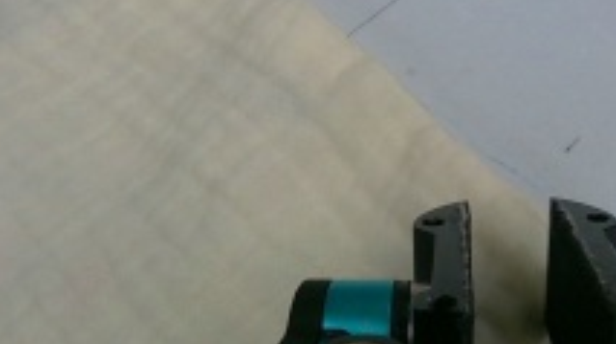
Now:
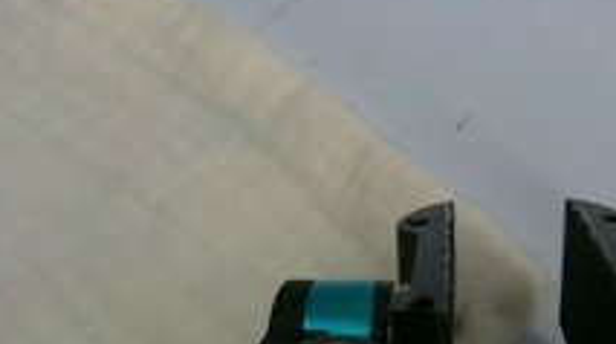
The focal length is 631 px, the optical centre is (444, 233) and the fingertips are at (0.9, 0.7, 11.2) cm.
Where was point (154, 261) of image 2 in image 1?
[214, 247]
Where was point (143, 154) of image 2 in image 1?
[202, 130]
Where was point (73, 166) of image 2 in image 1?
[137, 143]
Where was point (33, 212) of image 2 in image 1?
[99, 193]
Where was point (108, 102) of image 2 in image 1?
[170, 75]
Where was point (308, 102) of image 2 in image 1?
[365, 79]
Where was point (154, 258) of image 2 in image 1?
[214, 244]
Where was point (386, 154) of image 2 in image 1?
[440, 140]
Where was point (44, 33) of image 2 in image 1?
[109, 3]
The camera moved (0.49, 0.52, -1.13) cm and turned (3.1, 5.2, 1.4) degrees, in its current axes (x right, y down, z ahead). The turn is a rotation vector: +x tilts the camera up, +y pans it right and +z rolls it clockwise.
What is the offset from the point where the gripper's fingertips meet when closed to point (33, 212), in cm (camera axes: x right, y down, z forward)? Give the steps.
Same point in image 1: (99, 193)
Lens distortion: small
With the camera's turn undone = (99, 193) rotated by (-3.1, -5.2, -1.4) degrees = (21, 236)
Parallax in y = 236 - 212 = 24 px
Pixels from centre = 236 - 233 = 3 px
Depth = (focal length × move down - pixels from centre × move ahead) / parallax = (631 × 0.52 - 3 × (-1.13)) / 24 = (328.12 - (-3.39)) / 24 = 331.51 / 24 = 13.8 cm
Right of the camera = (x - centre x) × depth / focal length = (33 - 444) × 13.8 / 631 = -9.0 cm
Down from the camera = (y - centre y) × depth / focal length = (212 - 233) × 13.8 / 631 = -0.5 cm
Offset = (right, down, depth) - fingertips = (-9.0, -0.5, 13.8) - (0.9, 0.7, 11.2) = (-9.9, -1.2, 2.6) cm
Between the fingers? no
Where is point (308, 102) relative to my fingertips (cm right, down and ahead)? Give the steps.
Same point in image 1: (365, 79)
Lens distortion: small
With the camera's turn undone = (365, 79) rotated by (-3.1, -5.2, -1.4) degrees = (304, 115)
Parallax in y = 115 - 102 = 13 px
Pixels from centre = 115 - 233 = -118 px
Depth = (focal length × move down - pixels from centre × move ahead) / parallax = (631 × 0.52 - (-118) × (-1.13)) / 13 = (328.12 - 133.34) / 13 = 194.78 / 13 = 15.0 cm
Right of the camera = (x - centre x) × depth / focal length = (308 - 444) × 15.0 / 631 = -3.2 cm
Down from the camera = (y - centre y) × depth / focal length = (102 - 233) × 15.0 / 631 = -3.1 cm
Offset = (right, down, depth) - fingertips = (-3.2, -3.1, 15.0) - (0.9, 0.7, 11.2) = (-4.1, -3.8, 3.8) cm
Between the fingers? no
